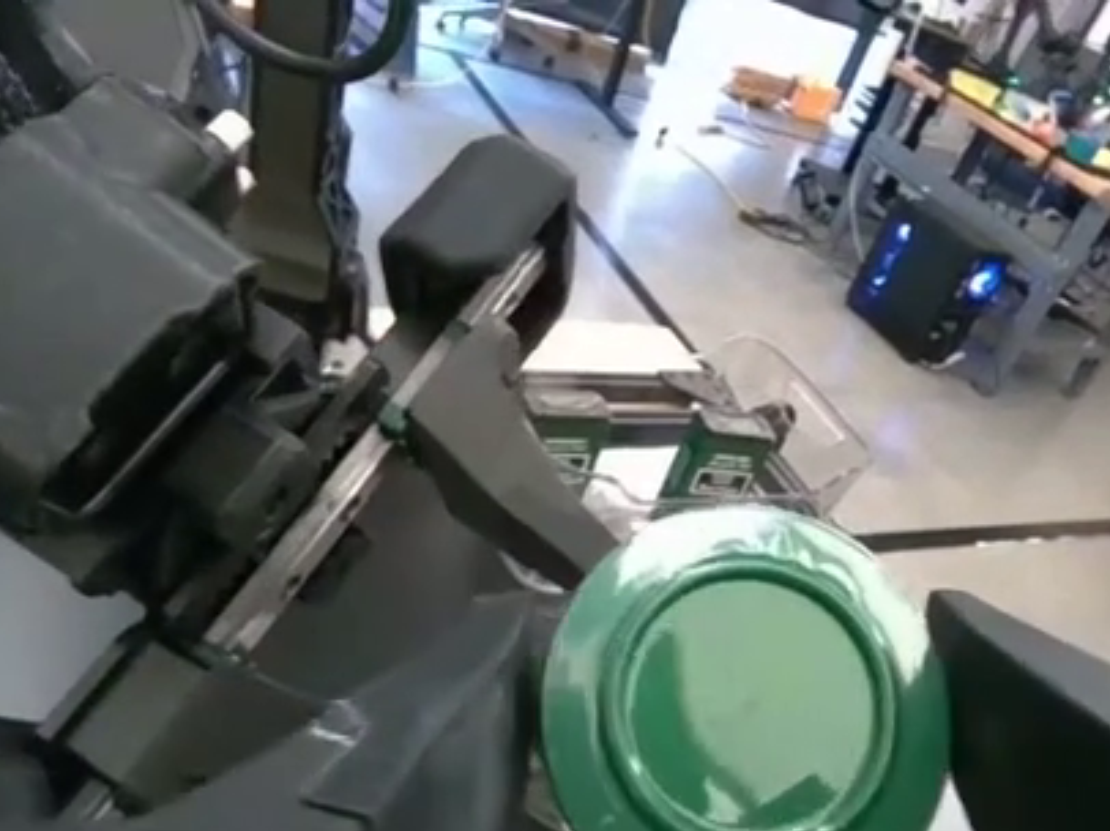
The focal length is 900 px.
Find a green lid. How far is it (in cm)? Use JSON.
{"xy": [742, 673], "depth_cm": 9.3}
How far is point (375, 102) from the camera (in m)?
3.732
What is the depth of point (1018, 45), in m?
3.555
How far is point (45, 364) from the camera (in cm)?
11.6
